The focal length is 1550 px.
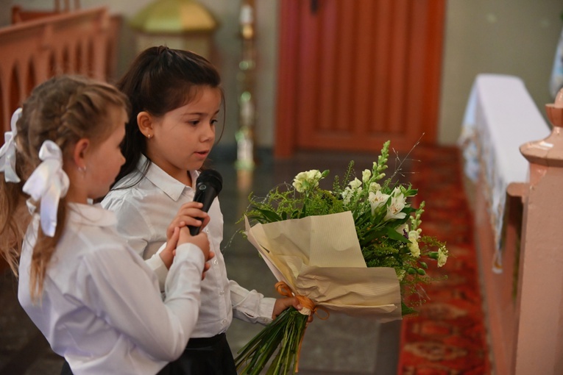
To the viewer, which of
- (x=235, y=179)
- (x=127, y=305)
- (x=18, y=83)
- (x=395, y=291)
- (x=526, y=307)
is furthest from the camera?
(x=235, y=179)

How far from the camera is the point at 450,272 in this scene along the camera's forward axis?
337 inches

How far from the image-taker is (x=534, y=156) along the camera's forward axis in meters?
3.99

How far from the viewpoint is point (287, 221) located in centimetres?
323

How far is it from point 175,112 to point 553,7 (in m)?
10.7

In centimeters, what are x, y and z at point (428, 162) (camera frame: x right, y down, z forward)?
(127, -21, 1338)

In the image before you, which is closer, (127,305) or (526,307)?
(127,305)

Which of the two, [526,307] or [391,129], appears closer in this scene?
[526,307]

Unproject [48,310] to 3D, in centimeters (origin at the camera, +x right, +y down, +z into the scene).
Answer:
(-41, 22, 272)

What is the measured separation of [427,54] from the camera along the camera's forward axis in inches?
554

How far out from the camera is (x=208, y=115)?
3.31 meters

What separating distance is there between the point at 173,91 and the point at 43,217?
0.83 metres

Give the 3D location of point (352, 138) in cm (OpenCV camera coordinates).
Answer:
(66, -45, 1442)

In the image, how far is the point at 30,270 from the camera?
2.64 metres

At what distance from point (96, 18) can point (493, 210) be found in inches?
274

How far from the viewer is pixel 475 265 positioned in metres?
8.74

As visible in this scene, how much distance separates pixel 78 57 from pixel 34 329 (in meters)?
5.33

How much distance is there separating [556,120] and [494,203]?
7.71 ft

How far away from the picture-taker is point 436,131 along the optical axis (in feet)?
47.5

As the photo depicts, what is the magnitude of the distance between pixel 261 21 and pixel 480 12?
6.41 ft

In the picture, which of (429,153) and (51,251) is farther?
(429,153)

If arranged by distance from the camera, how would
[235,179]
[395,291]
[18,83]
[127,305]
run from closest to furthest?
1. [127,305]
2. [395,291]
3. [18,83]
4. [235,179]

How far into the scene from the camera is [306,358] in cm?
638
